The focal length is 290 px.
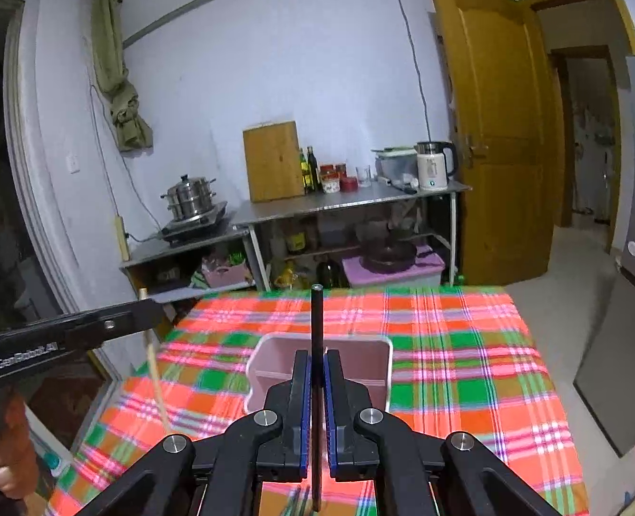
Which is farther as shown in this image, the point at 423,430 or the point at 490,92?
the point at 490,92

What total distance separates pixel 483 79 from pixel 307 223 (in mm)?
1335

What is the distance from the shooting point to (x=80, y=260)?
101.8cm

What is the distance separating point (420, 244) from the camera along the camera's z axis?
1649 millimetres

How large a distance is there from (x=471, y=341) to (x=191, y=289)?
4.548 feet

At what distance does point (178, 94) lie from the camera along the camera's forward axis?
144.2 centimetres

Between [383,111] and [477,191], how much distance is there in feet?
2.343

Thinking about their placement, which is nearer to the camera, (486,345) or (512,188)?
(486,345)

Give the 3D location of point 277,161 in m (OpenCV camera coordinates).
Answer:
(-0.226, -0.560, 1.615)

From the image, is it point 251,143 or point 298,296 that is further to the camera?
point 251,143

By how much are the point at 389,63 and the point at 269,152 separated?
3.035ft

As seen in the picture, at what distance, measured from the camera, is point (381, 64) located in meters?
1.457

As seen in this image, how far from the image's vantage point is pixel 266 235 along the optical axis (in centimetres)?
167.1

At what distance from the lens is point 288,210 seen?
1.386 meters

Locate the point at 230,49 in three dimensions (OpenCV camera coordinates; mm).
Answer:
(-501, -1259, 1366)

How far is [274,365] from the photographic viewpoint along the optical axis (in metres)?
0.333

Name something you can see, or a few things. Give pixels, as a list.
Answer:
- black chopstick (316, 327)

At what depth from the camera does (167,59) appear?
4.360 feet
